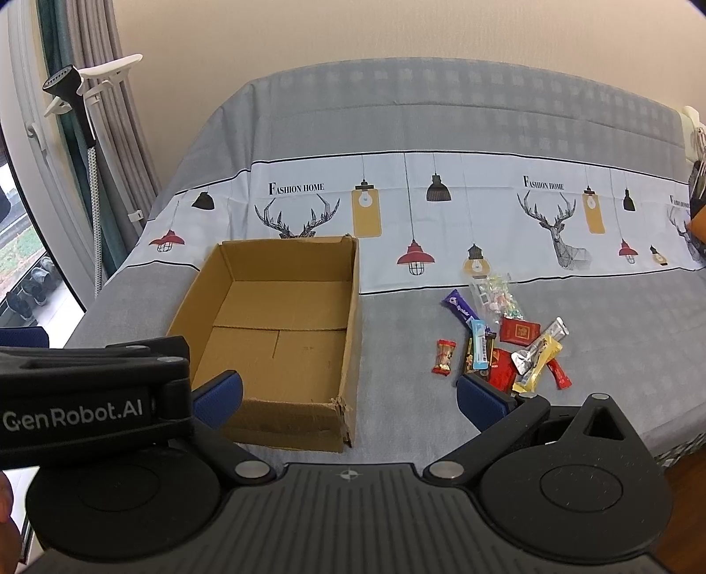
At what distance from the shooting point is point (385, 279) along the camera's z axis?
693 millimetres

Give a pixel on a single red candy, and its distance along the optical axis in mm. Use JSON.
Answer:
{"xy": [443, 357], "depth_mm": 535}

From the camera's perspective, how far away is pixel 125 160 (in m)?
0.853

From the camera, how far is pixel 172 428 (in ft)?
0.218

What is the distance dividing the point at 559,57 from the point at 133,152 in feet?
4.658

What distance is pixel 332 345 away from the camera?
21.93 inches

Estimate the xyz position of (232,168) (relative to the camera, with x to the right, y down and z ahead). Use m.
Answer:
(-0.306, -0.331, 0.757)

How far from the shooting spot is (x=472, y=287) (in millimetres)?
653

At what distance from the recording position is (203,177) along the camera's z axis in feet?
2.517

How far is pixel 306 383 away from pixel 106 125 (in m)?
1.012

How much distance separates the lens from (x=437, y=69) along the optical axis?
26.18 inches

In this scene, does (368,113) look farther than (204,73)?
No

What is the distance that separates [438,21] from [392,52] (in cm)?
16.9

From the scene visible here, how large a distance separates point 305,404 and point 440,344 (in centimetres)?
29.1

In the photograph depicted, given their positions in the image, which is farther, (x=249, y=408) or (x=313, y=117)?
(x=313, y=117)

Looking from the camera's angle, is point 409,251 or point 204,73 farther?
point 204,73

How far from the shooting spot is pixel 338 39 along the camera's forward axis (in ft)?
2.340

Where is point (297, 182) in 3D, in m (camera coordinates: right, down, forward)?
(-0.126, -0.268, 0.723)
